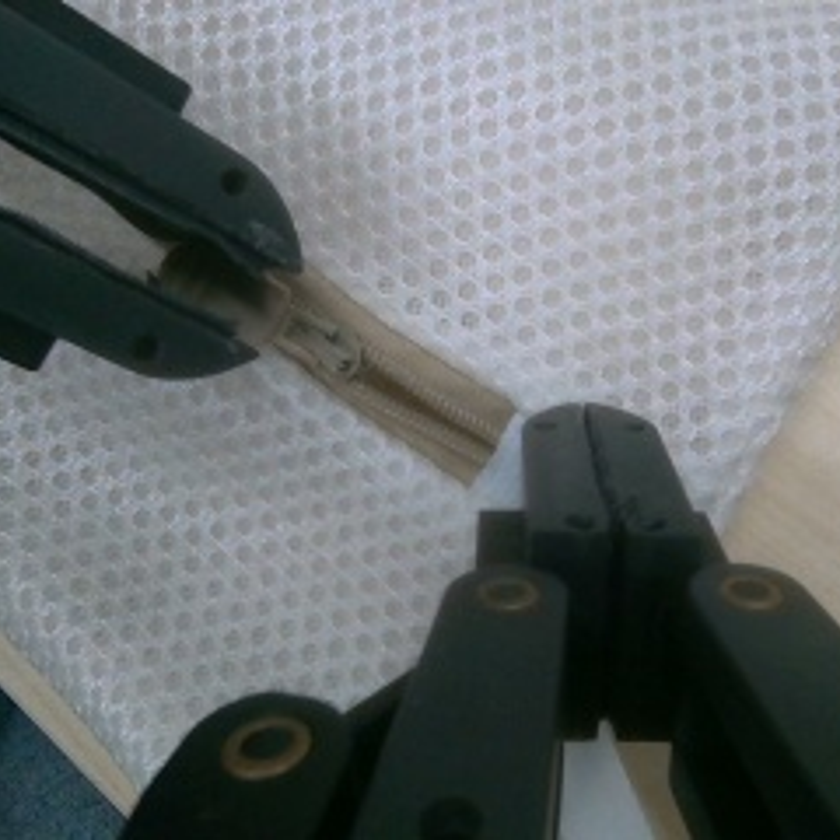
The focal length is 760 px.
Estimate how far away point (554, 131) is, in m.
0.116
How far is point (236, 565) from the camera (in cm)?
11.5
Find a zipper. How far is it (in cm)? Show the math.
Position in the image: (295, 316)
Opposite edges: (315, 378), (363, 305)
Size in the image = √((363 - 315)² + (378 - 305)²) = 87 px
True size ≈ 1.3 cm
Distance = focal length × true size / size in the image = 760 × 1.3 / 87 = 11.4 cm
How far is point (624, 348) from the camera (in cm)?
11.1
